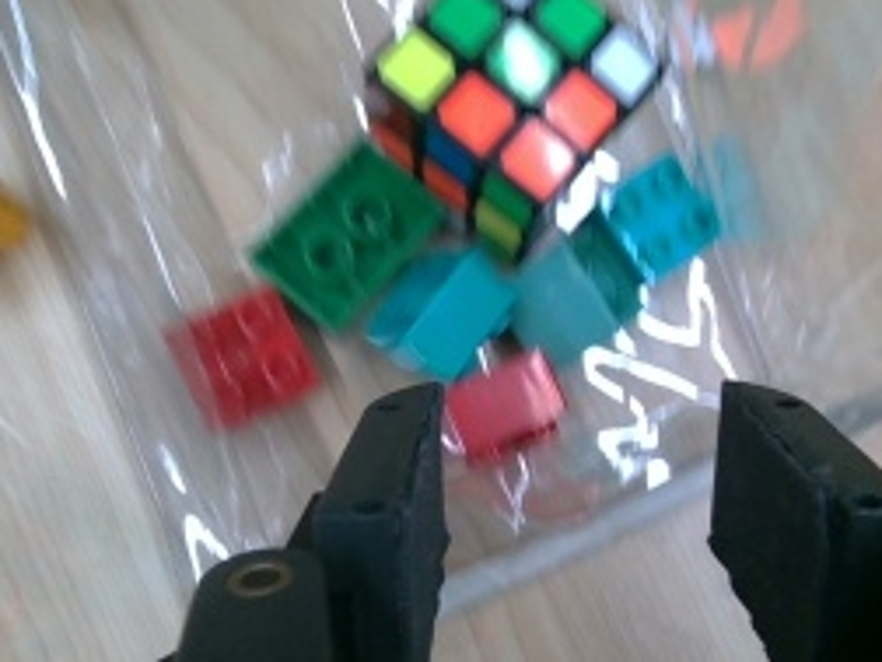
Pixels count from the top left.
If the picture were mirrored top-to-bottom, would the green brick seen at column 365, row 222 then sit nearer the top edge than the red plastic toy brick seen at column 243, row 359?
Answer:
no
Going from the bottom of the image toward the top, which do you get to later: the green brick seen at column 365, row 222 or the red plastic toy brick seen at column 243, row 359?
Answer:
the green brick
